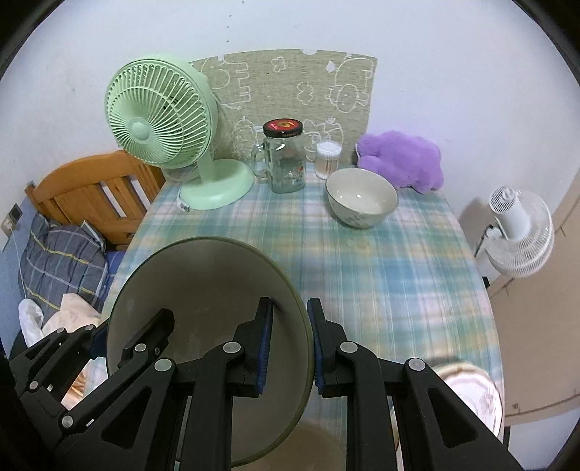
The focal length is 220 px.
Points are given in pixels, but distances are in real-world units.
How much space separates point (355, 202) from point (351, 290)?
6.72 inches

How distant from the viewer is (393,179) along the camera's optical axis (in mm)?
436

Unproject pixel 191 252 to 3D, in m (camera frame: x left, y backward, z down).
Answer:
(0.059, -0.128, 0.003)

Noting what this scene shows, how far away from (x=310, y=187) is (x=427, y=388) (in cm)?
44.7

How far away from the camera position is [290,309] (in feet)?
0.330

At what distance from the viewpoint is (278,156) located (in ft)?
1.253

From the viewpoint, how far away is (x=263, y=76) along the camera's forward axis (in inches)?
14.30

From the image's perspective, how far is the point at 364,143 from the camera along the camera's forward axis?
0.436 meters

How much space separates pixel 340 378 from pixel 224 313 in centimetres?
10.5

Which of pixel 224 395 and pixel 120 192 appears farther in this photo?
pixel 120 192

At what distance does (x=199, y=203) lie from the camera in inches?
16.94

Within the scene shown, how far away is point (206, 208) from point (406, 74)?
0.523m

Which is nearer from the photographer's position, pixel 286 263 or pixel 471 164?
pixel 286 263

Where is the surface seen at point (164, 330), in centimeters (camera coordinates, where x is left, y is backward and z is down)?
(8.3, -12.5, 5.5)

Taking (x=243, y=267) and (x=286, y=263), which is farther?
(x=286, y=263)

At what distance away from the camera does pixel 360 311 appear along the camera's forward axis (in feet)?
0.975

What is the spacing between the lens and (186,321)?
0.482 ft
